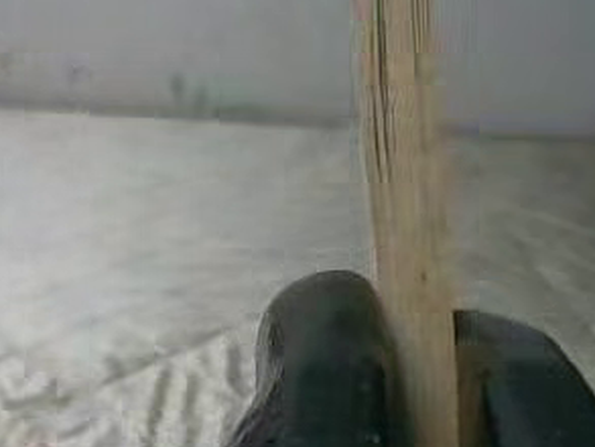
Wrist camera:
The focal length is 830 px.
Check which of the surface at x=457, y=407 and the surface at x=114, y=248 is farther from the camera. That would be the surface at x=114, y=248.
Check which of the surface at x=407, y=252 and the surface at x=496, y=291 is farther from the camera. That would be the surface at x=496, y=291.
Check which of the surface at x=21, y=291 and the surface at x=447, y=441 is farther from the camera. That would be the surface at x=21, y=291.
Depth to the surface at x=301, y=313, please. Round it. Around 3 inches.
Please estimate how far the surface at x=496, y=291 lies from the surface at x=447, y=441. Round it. Somewhere around 38 inches.
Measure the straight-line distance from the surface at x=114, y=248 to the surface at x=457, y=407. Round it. Around 39 inches.
